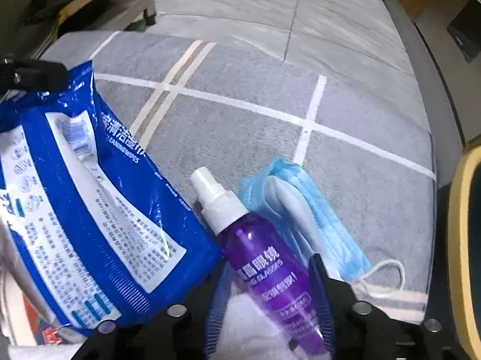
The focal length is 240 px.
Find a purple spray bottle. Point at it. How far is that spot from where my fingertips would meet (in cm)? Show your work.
Where the fingertips would meet: pixel (273, 271), depth ≈ 12.9 cm
Purple spray bottle: pixel (254, 250), depth ≈ 11.5 cm
Forward = object depth − fingertip depth = 11.5 − 12.9 = -1.4 cm
Right of the fingertips ≈ -0.9 cm
Down from the fingertips ≈ -1.4 cm
Straight-line distance = √(forward² + right² + down²) = √((-1.4)² + (-0.9)² + (-1.4)²) = 2.2 cm
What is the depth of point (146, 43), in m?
0.189
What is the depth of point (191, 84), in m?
0.183
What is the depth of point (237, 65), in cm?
19.7
